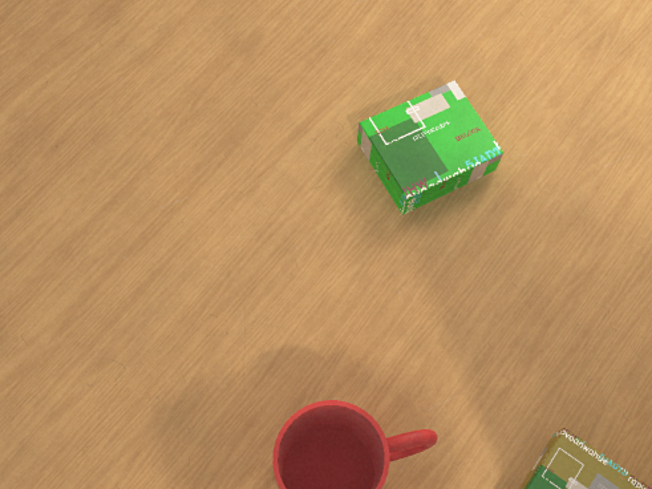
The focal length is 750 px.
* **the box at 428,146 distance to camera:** 22.8 inches
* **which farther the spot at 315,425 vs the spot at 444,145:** the spot at 444,145
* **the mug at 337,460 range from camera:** 19.9 inches
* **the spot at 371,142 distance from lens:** 22.8 inches
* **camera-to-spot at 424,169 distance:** 22.4 inches
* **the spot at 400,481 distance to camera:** 19.8 inches
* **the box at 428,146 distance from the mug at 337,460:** 9.6 inches
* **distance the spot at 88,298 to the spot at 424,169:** 10.4 inches
